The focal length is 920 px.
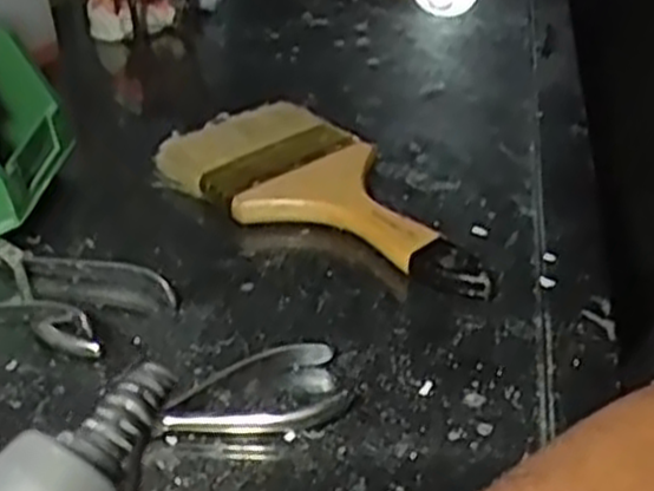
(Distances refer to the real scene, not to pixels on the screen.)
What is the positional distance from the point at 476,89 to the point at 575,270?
0.784ft

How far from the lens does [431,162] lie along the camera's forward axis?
0.581m

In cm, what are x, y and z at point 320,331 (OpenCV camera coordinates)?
(-0.3, 4.1, 43.6)

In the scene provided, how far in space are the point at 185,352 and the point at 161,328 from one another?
0.022 metres

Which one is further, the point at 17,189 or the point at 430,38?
the point at 430,38

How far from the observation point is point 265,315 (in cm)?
44.9

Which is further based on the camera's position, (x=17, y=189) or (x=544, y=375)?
(x=17, y=189)

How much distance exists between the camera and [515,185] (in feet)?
1.790

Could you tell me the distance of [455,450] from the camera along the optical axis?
1.204 feet

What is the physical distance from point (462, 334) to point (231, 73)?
448 millimetres

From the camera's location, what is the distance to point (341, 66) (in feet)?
2.380

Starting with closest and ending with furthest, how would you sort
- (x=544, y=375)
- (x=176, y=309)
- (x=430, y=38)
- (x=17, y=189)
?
(x=544, y=375) → (x=176, y=309) → (x=17, y=189) → (x=430, y=38)

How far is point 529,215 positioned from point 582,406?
157mm

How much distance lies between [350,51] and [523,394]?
1.400ft

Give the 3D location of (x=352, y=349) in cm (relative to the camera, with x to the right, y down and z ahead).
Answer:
(1.2, 4.9, 42.4)

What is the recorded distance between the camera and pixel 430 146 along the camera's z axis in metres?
0.597

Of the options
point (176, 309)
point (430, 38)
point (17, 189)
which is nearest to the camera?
point (176, 309)

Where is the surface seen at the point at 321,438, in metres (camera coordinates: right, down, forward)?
(-0.002, 0.080, 0.373)

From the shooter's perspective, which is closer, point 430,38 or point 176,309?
point 176,309

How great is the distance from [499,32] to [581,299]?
378mm

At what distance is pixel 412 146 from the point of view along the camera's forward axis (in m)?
0.602

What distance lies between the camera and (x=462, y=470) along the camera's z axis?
355 mm

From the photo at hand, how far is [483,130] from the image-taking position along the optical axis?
61.6cm
